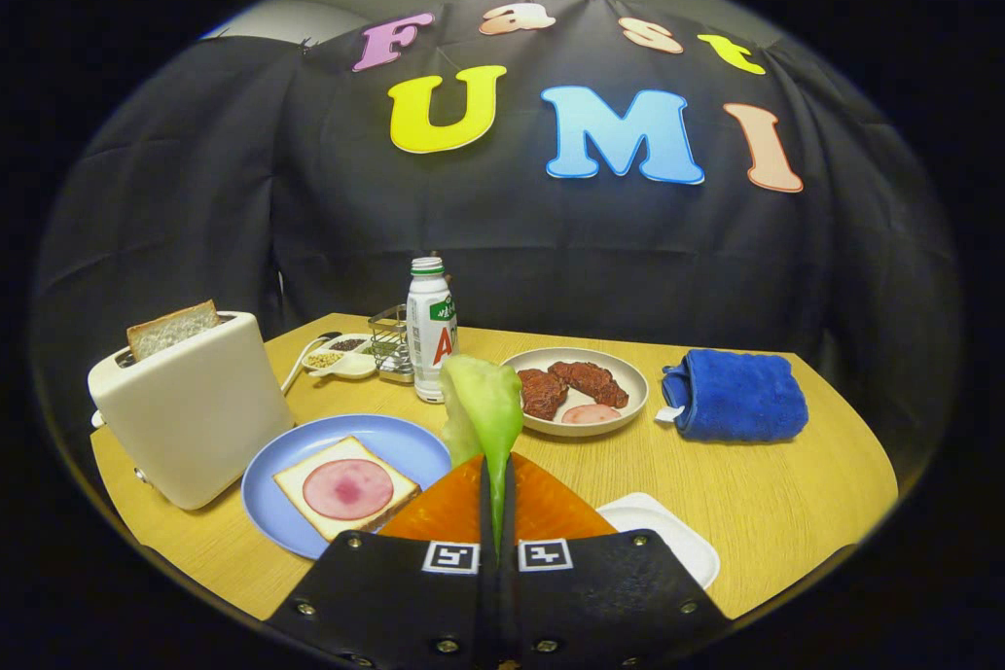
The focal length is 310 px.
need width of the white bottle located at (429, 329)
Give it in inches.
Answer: I'd say 2.4in.
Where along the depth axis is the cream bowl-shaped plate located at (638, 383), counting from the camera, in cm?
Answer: It's 39.1cm away.
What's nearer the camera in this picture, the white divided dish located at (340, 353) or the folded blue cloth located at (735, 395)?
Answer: The folded blue cloth is the nearer one.
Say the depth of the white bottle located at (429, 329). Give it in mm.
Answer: Close to 374mm.
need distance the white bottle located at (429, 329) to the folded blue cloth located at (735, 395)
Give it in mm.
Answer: Roughly 379mm in a straight line.
